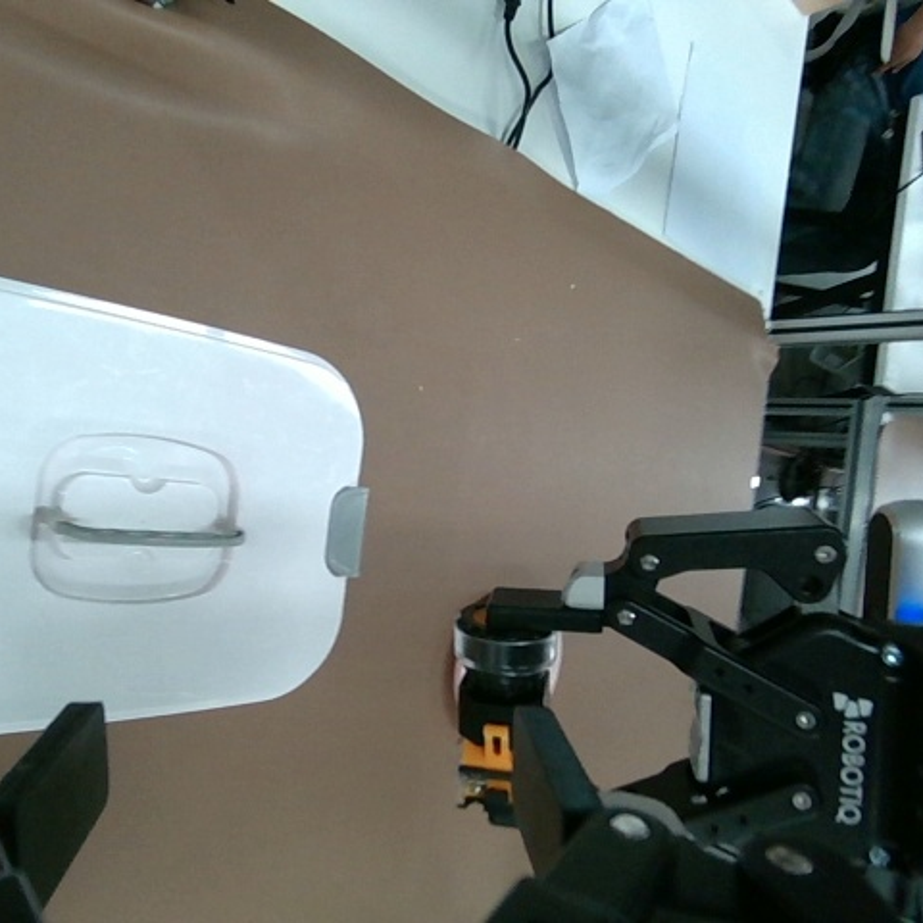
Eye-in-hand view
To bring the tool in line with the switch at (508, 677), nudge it right.
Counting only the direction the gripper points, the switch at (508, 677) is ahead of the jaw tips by 12.6 centimeters.
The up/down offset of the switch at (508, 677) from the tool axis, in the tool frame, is 3.1 centimeters down.
